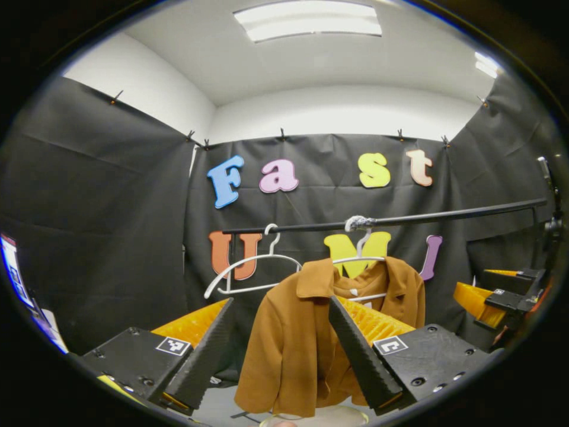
Question: please estimate depth for the point at column 216, row 328
(Unit: cm)
Answer: 9.3 centimeters

Question: Is the gap between the camera and the point at column 241, row 179 smaller than 60 centimeters? True or false?
Answer: false

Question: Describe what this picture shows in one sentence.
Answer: A fisheye view shows a gripper's jaws in front of a brown coat and white hangers on a dark rail, with colorful letters on a black cloth backdrop.

Question: closer one? the point at column 253, row 177 / the black rail at column 440, row 214
Answer: the black rail at column 440, row 214

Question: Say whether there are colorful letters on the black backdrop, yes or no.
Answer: Yes, there are.

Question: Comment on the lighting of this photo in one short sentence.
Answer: The scene is well lit by bright ceiling lights, though the edges of the round view are black.

